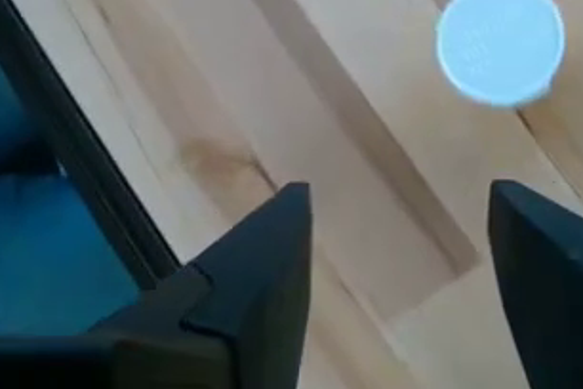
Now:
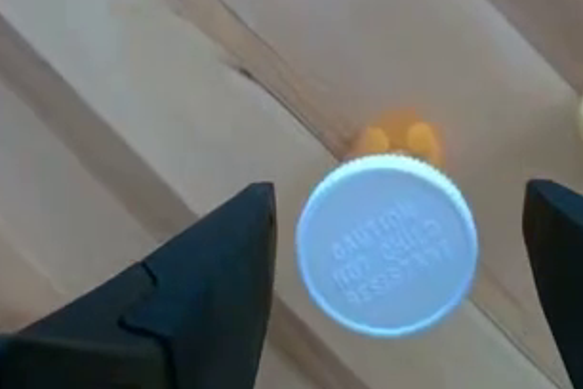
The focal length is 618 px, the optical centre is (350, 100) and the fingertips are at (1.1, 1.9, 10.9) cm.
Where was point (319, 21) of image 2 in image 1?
out of view
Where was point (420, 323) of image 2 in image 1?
[514, 97]
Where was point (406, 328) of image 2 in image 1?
[504, 99]
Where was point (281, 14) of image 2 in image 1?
out of view
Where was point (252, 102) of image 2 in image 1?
out of view
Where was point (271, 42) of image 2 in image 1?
out of view
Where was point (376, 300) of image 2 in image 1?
[488, 73]
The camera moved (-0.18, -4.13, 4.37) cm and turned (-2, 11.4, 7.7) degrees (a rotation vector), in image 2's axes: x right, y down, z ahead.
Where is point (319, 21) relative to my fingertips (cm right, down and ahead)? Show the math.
Match in image 1: out of view, so can't triangulate
Depth by eye ≈ 14.9 cm
Right of the camera = (x − centre x) × depth / focal length = (319 − 350) × 14.9 / 618 = -0.7 cm
Down from the camera = (y − centre y) × depth / focal length = (21 − 100) × 14.9 / 618 = -1.9 cm
Offset = (right, down, depth) − fingertips = (-0.7, -1.9, 14.9) − (1.1, 1.9, 10.9) = (-1.8, -3.8, 4.0) cm
Would closing now pinch that exact spot? no
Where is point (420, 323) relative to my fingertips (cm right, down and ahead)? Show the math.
Match in image 1: (514, 97)
Lens distortion: small
With the camera's turn undone = (514, 97) rotated by (2, -11.4, -7.7) degrees = (385, 63)
Disparity in y = 63 − 323 = -260 px
Pixels from centre = 63 − 100 = -37 px
Depth = (focal length × move down − pixels from centre × move ahead) / disparity = (618 × (-4.13) − (-37) × 4.37) / (-260) = (-2552.34 − (-161.69)) / (-260) = -2390.65 / (-260) = 9.2 cm
Right of the camera = (x − centre x) × depth / focal length = (420 − 350) × 9.2 / 618 = 1.0 cm
Down from the camera = (y − centre y) × depth / focal length = (323 − 100) × 9.2 / 618 = 3.3 cm
Offset = (right, down, depth) − fingertips = (1.0, 3.3, 9.2) − (1.1, 1.9, 10.9) = (-0.1, 1.4, -1.7) cm
Would closing now pinch that exact spot? yes
